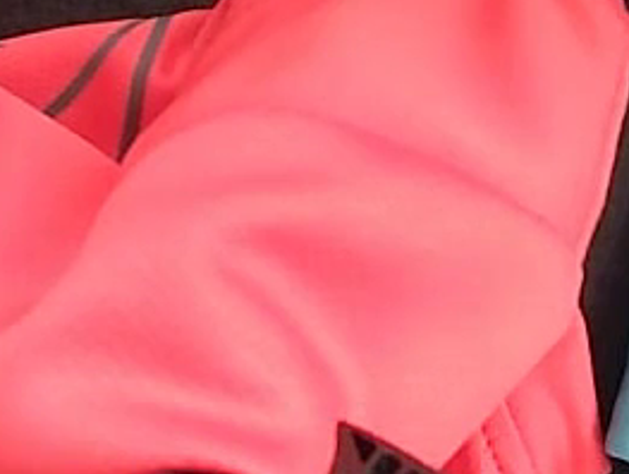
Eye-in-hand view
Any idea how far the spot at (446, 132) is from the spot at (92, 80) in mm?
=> Just about 83 millimetres.
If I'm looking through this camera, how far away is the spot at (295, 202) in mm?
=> It's 142 millimetres away.
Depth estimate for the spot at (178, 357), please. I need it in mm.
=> About 130 millimetres.
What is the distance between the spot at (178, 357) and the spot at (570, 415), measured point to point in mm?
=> I get 106 millimetres.
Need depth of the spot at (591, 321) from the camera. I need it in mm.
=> I'd say 231 millimetres.
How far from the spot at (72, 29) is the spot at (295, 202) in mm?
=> My estimate is 104 millimetres.
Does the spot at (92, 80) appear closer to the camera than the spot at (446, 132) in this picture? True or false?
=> false
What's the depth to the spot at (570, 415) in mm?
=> 210 millimetres.
